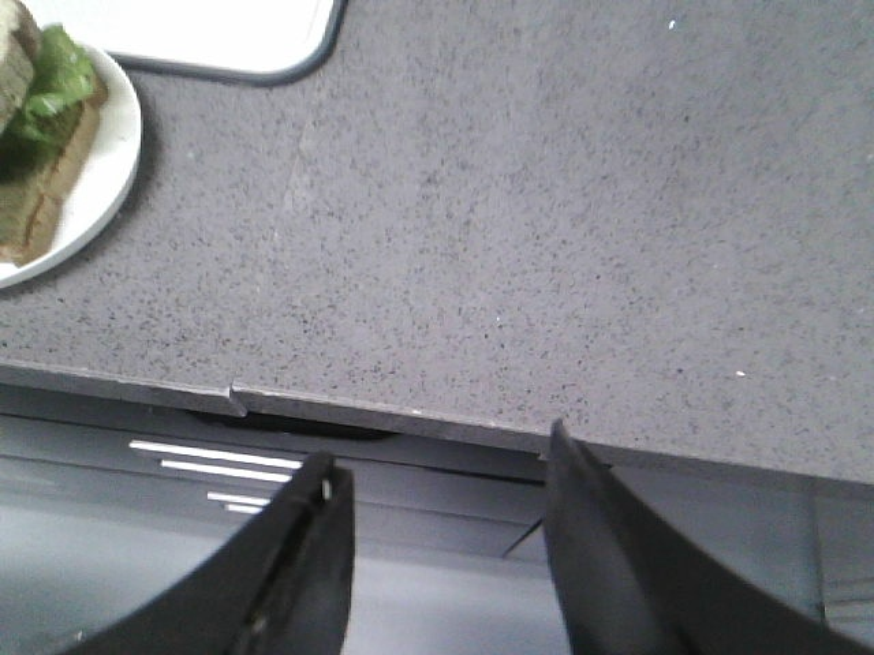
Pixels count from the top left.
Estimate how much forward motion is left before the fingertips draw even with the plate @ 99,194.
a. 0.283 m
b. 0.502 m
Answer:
a
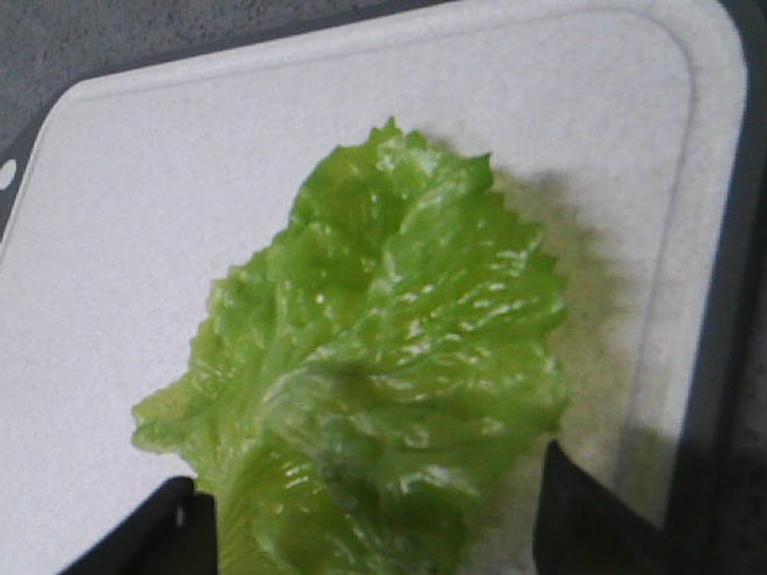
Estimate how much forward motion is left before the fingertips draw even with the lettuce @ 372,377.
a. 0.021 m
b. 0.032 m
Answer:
b
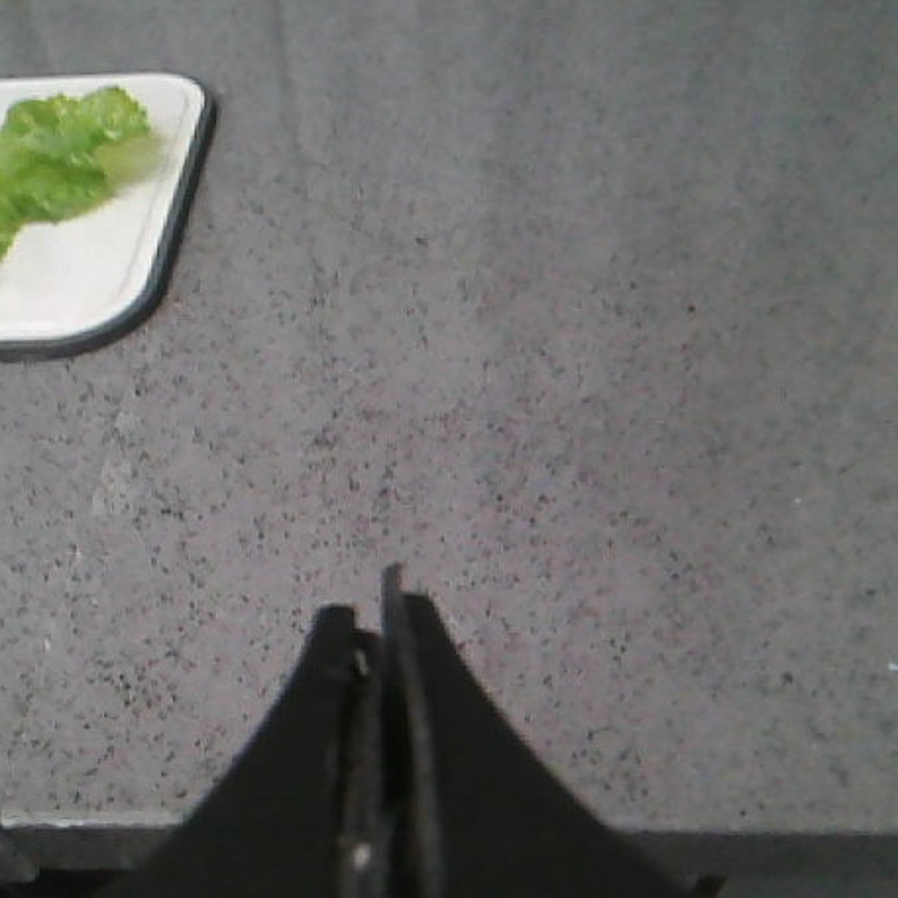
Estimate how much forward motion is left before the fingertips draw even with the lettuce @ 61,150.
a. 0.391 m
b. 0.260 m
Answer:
a
